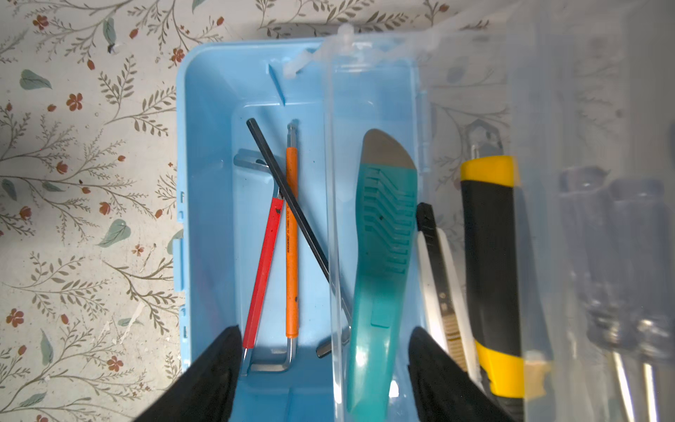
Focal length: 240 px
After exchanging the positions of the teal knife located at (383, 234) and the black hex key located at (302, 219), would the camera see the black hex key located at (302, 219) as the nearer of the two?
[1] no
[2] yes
[2]
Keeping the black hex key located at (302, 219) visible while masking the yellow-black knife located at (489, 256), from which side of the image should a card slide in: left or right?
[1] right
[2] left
[1]
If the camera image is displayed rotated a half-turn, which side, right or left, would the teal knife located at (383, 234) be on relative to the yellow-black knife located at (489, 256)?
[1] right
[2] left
[1]
